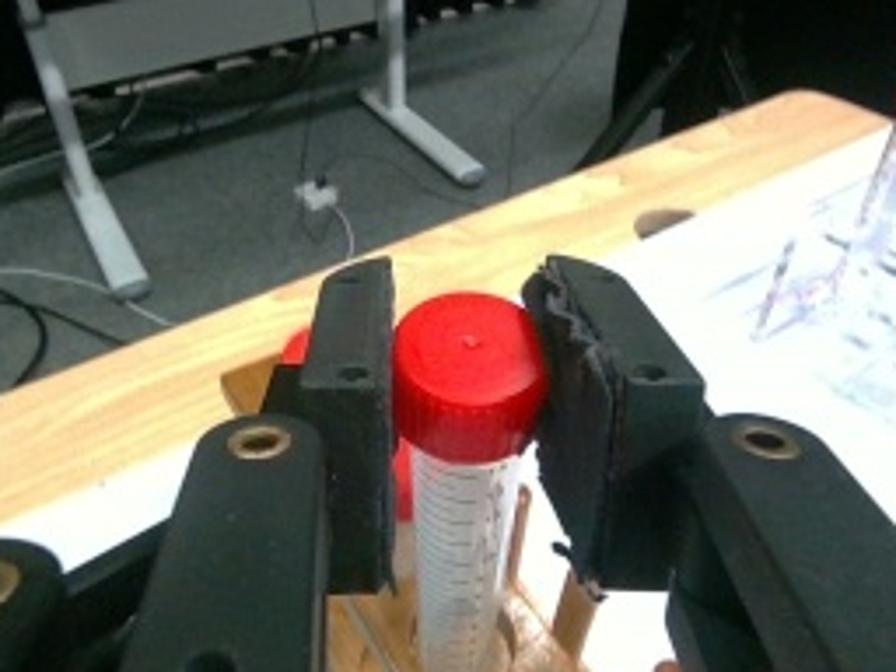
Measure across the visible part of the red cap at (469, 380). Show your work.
Real size ≈ 1.9 cm
Edges: (469, 295), (469, 460)
Size in the image = 460 - 295 = 165 px
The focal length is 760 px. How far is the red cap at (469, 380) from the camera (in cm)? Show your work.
Distance from the camera = focal length × real size / size in the image = 760 × 1.9 / 165 = 8.8 cm
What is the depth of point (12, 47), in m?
1.83
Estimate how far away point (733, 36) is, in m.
1.43
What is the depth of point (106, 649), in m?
0.07
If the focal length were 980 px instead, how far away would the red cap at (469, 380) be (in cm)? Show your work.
Distance from the camera = focal length × real size / size in the image = 980 × 1.9 / 165 = 11.3 cm
